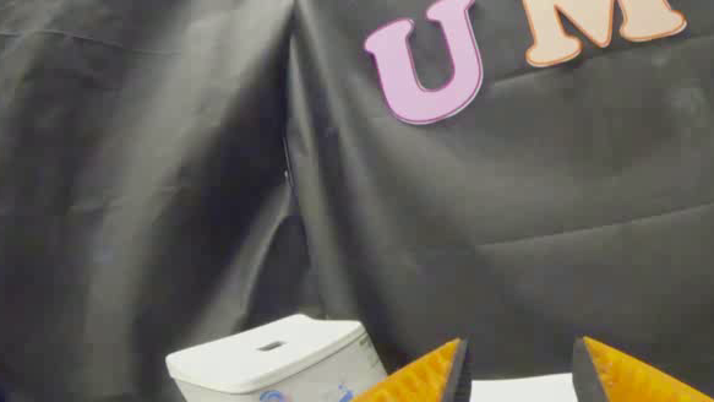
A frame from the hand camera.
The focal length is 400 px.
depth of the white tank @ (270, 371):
0.53 meters
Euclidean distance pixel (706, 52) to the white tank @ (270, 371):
0.96 meters
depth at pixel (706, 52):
0.45 meters
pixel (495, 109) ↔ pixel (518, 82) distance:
0.08 meters
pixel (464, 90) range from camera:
0.75 meters
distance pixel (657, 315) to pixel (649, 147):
0.35 meters
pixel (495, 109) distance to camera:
0.71 meters
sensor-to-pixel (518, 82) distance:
0.68 meters
